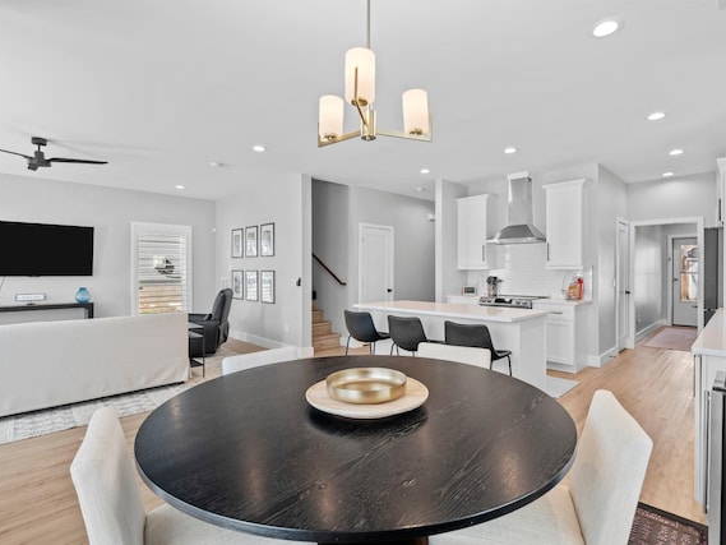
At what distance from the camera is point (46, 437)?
305 cm

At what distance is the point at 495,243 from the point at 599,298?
148 centimetres

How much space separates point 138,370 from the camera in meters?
3.94

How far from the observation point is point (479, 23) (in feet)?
7.02

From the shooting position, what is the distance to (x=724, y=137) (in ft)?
12.4

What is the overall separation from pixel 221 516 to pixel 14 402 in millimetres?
3766

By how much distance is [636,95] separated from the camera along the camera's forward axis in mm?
2936

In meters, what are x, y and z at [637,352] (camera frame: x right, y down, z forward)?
(4.13, 1.21, 5.69)

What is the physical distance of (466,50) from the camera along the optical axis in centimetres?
241

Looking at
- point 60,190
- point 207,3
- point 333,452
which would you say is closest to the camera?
point 333,452

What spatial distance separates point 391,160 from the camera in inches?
192

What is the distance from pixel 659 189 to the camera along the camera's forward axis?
5.55m

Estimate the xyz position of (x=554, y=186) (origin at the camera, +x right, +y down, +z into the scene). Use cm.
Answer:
(254, -113, 506)

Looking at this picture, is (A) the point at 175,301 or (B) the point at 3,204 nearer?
(B) the point at 3,204

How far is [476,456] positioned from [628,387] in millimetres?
4086

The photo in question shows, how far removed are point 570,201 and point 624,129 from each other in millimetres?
1345

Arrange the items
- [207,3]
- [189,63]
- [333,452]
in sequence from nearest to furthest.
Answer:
[333,452] → [207,3] → [189,63]

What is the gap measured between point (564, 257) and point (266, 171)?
4.24m

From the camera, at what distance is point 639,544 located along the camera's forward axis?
176 cm

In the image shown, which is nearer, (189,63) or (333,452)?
(333,452)

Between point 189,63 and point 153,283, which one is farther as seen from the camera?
point 153,283

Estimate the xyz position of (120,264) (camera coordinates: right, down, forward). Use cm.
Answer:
(-409, -13, 678)

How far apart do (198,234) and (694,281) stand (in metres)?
10.5
